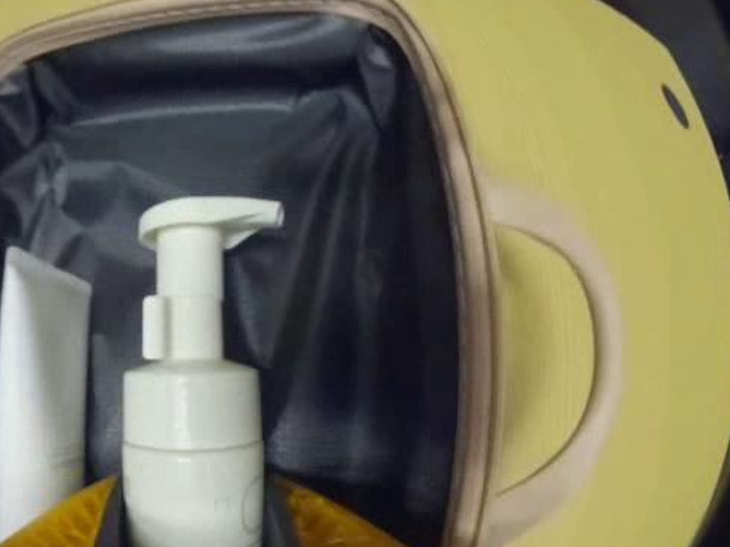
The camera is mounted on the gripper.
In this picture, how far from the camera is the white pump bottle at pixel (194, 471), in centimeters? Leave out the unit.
10.7

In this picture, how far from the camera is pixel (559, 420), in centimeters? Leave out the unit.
20.7

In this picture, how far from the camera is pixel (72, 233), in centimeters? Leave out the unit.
19.6

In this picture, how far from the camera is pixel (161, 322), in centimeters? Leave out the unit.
12.3

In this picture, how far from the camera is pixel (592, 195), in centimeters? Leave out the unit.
25.1

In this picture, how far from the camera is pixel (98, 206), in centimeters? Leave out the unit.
20.1

